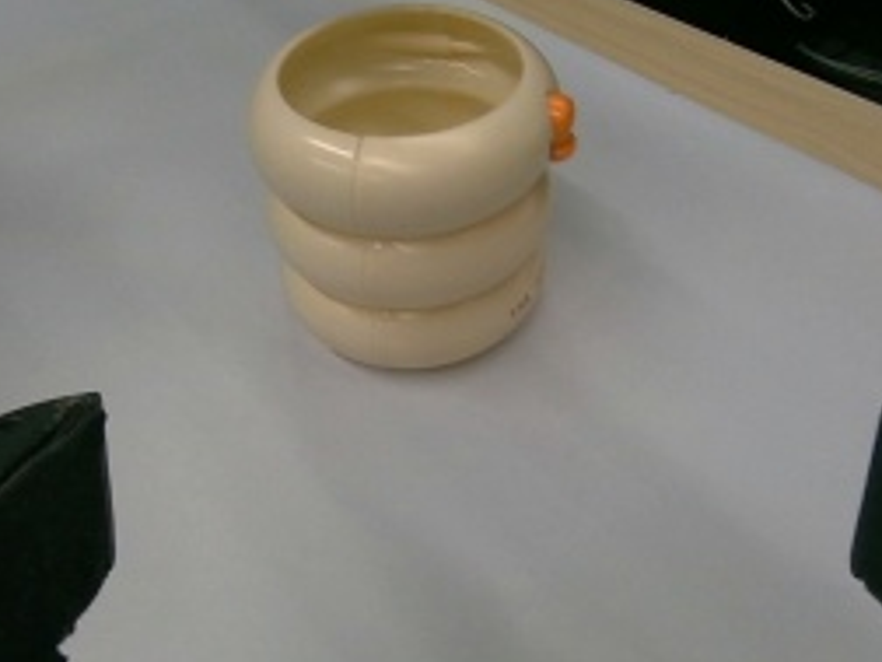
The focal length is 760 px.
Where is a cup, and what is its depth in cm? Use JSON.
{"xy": [407, 187], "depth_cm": 21.9}
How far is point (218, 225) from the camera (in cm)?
34.9
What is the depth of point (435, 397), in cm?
28.1
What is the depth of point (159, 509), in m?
0.26
